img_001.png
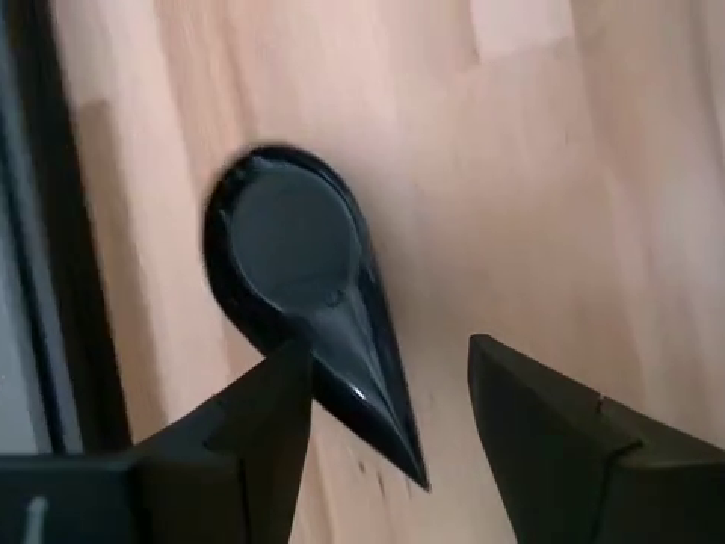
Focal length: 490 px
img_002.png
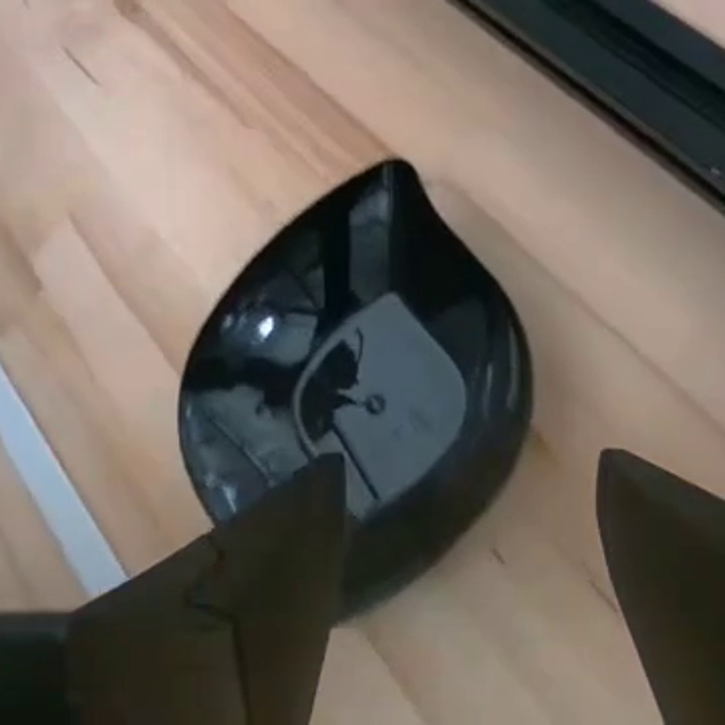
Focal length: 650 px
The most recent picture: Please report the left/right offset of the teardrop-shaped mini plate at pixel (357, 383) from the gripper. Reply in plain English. The lateral move that lines the hand up with the teardrop-shaped mini plate at pixel (357, 383) is 2.4cm to the left.
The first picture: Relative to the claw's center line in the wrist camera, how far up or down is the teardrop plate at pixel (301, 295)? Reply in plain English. According to the wrist camera, the teardrop plate at pixel (301, 295) sits relative to the claw's center line at 0.6cm up.
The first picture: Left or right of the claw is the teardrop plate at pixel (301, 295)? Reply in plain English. To reach the teardrop plate at pixel (301, 295), the hand has to go left.
